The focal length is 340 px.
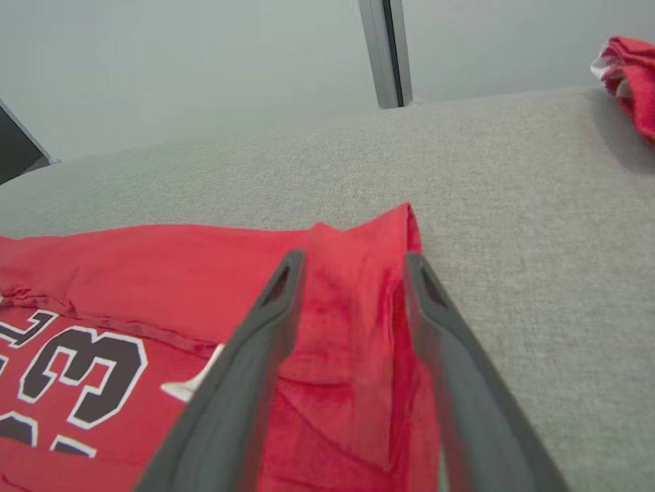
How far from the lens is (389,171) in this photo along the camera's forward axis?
232mm

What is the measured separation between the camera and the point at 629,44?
0.667ft

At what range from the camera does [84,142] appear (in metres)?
0.96

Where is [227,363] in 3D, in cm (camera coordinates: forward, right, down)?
(7.2, -2.1, 2.5)

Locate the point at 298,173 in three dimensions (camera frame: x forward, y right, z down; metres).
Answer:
(0.266, -0.023, -0.058)

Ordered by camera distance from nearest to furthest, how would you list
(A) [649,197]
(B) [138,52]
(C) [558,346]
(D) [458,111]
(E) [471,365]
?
(E) [471,365], (C) [558,346], (A) [649,197], (D) [458,111], (B) [138,52]

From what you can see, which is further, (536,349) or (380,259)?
(380,259)

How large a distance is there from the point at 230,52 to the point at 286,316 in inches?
27.37

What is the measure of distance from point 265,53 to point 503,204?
592 mm

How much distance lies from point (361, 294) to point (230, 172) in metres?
0.20

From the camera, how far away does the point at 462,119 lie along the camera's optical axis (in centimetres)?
26.9

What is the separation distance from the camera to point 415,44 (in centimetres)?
54.2

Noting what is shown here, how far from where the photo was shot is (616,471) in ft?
0.30

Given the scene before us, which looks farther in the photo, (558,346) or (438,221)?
(438,221)

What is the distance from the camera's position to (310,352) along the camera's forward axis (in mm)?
145

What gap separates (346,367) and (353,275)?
4.2cm

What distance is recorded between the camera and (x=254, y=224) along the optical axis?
0.756 feet

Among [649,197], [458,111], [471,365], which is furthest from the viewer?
[458,111]

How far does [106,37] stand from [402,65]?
0.60 meters

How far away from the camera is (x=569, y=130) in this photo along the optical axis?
21.4 cm

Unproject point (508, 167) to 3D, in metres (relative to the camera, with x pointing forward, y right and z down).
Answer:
(0.202, 0.114, -0.050)

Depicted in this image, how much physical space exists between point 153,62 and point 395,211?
2.457 feet
